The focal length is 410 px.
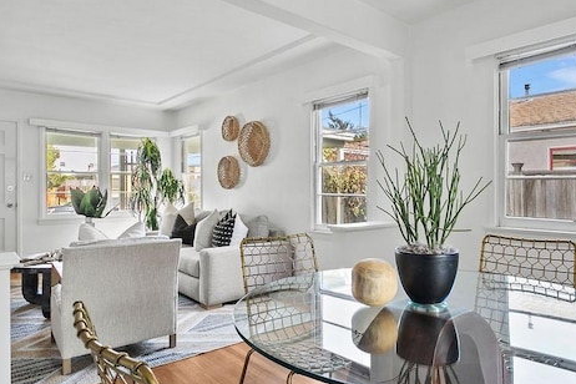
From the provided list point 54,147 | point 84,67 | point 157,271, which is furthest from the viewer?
point 54,147

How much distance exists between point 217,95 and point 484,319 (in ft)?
17.0

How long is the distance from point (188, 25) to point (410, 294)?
3.04 m

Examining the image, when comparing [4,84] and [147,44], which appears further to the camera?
[4,84]

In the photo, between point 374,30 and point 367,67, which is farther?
point 367,67

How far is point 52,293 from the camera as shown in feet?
9.32

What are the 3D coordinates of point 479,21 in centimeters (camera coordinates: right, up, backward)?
(136, 121, -280)

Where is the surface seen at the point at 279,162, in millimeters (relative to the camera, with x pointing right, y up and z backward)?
(-85, 342, -4756)

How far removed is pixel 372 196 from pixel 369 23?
1475 millimetres

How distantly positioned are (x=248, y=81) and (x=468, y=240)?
3387 millimetres

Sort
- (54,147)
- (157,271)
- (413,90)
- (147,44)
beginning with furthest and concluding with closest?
1. (54,147)
2. (147,44)
3. (413,90)
4. (157,271)

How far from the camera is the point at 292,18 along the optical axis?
2.59 metres

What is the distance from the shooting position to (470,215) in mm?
2880

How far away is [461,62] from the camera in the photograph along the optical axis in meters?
2.91

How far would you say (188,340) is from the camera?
309 centimetres

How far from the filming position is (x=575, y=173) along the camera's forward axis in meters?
2.38

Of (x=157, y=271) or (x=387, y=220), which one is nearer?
(x=157, y=271)

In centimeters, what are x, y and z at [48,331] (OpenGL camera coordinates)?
(-190, -111, -336)

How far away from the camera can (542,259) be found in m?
2.42

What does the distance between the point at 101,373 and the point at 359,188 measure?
3.30 metres

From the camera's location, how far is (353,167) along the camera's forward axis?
3953 mm

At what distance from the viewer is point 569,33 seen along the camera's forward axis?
2301 millimetres

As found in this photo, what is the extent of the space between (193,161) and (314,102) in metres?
2.88
